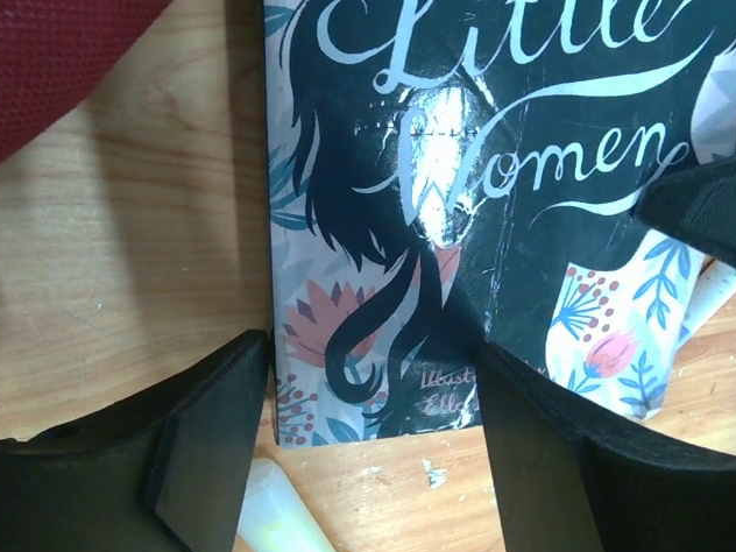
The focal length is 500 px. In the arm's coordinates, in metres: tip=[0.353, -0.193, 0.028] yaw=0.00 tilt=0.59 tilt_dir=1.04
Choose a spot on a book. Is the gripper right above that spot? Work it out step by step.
Book: pixel (478, 233)
Where the gripper would land: (372, 346)
Offset right in the image ≈ 0.026 m
Offset up in the image ≈ 0.035 m
Image right, in the arm's axes = (cos(yaw), sin(yaw)) = (cos(0.00), sin(0.00)) = (1.000, 0.000)
Image up, in the arm's axes = (-sin(yaw), cos(yaw)) = (0.000, 1.000)
Move = offset right × image right + offset up × image up = 0.026 × (1.000, 0.000) + 0.035 × (0.000, 1.000) = (0.026, 0.035) m
New position = tip + move = (0.353, -0.193) + (0.026, 0.035) = (0.379, -0.158) m
Length of the move = √(0.026² + 0.035²) = 0.044 m
Lined up (within 0.02 m)? 0.044 ≥ 0.02, so no
